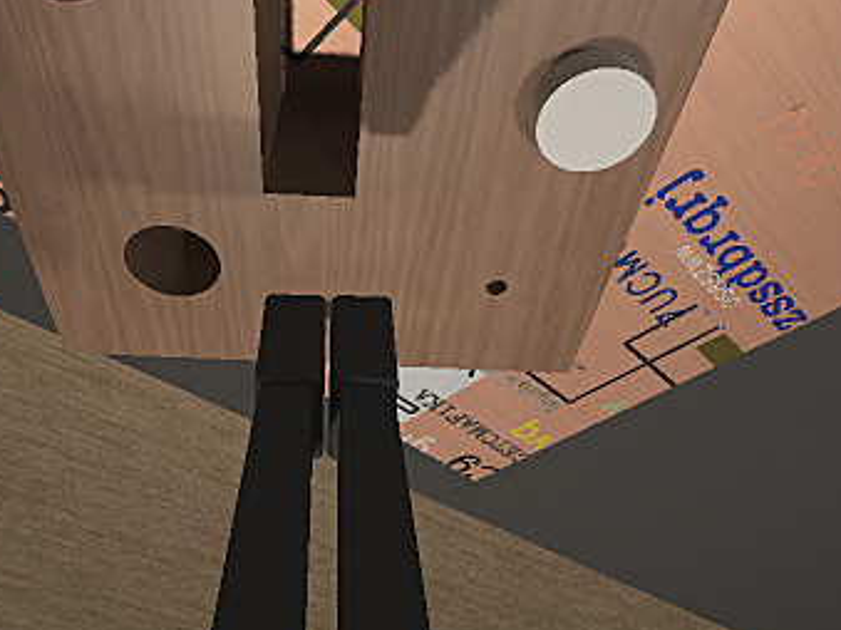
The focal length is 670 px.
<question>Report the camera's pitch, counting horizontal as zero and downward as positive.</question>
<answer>Roughly 43°</answer>
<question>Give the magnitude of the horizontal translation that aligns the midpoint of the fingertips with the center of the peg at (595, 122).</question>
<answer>Roughly 5.3 centimeters</answer>
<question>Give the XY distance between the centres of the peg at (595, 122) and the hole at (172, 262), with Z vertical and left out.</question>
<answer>Roughly 10.4 centimeters</answer>
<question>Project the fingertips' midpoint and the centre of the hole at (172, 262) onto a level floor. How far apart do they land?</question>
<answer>Roughly 5.2 centimeters</answer>
